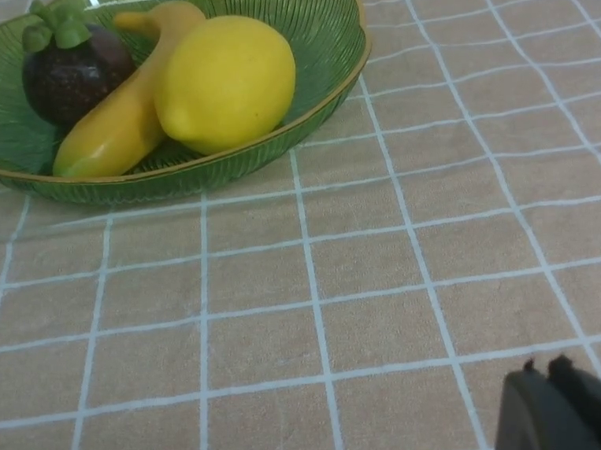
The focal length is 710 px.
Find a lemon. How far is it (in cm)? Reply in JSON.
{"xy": [225, 87], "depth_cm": 35.0}
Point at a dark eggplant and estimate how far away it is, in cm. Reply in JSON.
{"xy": [79, 62], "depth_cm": 38.4}
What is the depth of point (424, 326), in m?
0.284
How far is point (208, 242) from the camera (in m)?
0.341
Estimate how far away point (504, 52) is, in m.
0.430
